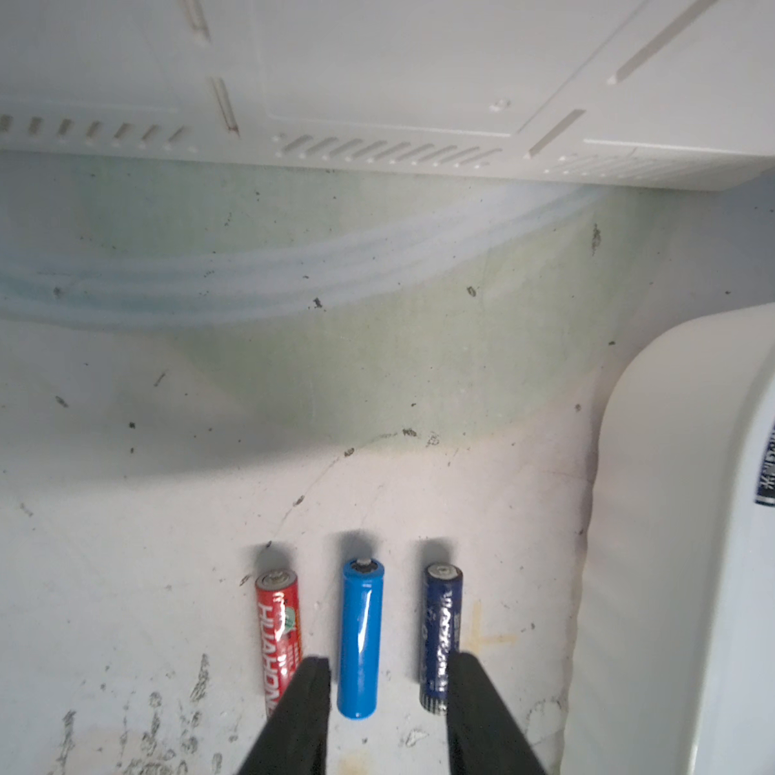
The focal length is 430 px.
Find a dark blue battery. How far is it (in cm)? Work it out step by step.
Location: (442, 615)
Endpoints: (437, 713), (444, 563)
Size in pixels = √((444 - 437)² + (713 - 563)²) = 150 px
Physical size ≈ 5.0 cm
Depth = focal length · physical size / size in pixels = 430 · 5.0 / 150 = 14.3 cm
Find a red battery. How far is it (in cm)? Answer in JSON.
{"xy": [278, 582], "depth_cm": 13.8}
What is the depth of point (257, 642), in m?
0.148
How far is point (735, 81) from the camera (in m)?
0.086
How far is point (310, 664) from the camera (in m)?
0.087
